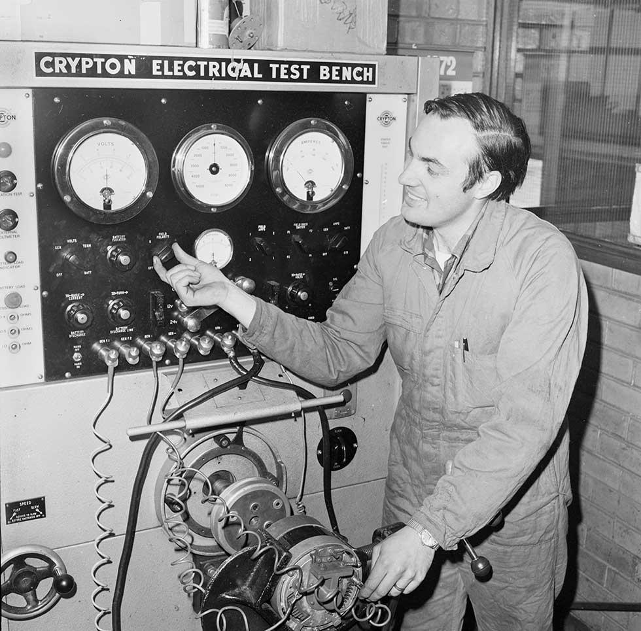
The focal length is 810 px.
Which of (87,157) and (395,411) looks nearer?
(87,157)

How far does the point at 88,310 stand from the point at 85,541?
0.53 m

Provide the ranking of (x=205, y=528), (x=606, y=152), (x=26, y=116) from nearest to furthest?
(x=26, y=116) → (x=205, y=528) → (x=606, y=152)

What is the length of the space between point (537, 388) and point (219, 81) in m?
0.94

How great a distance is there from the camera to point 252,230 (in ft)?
6.20

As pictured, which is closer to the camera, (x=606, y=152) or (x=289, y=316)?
(x=289, y=316)

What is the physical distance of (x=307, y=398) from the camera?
6.54ft

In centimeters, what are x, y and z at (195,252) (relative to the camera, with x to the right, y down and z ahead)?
(-28, -14, 182)

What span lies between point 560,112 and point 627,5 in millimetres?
440

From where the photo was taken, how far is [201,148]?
1769 mm

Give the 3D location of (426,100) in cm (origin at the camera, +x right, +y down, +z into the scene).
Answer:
(27, -54, 204)

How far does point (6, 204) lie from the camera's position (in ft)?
5.24

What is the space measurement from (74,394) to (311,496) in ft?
2.27

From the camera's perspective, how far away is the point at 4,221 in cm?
160

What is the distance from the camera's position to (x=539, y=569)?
1972 mm

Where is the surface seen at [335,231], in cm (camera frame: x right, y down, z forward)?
(4, -21, 201)

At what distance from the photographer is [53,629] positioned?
1.82 metres

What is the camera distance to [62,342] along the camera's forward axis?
1720 millimetres

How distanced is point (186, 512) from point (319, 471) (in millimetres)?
392

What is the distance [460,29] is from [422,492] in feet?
6.57

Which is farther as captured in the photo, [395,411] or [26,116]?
[395,411]

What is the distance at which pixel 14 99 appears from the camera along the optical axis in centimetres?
156

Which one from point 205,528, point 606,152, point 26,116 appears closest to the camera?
point 26,116
